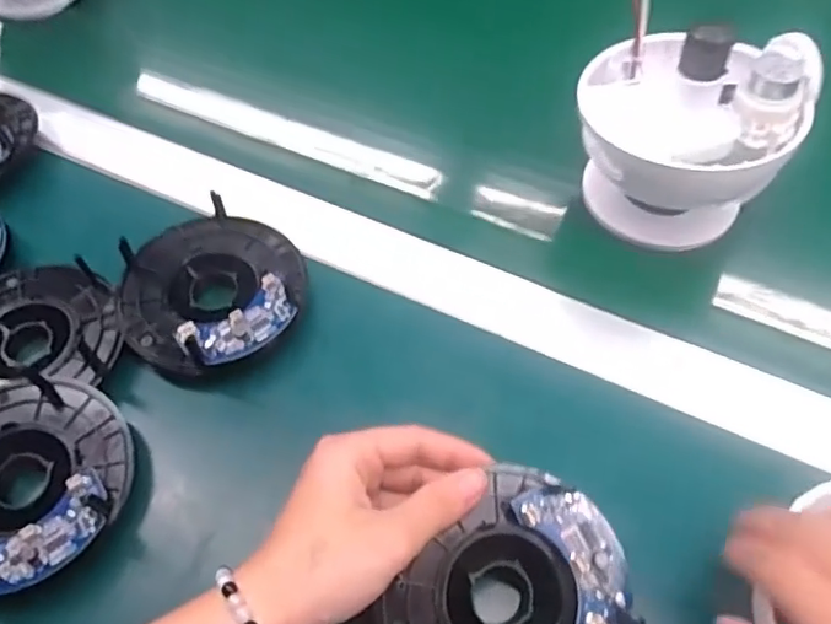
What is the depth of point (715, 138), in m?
0.351
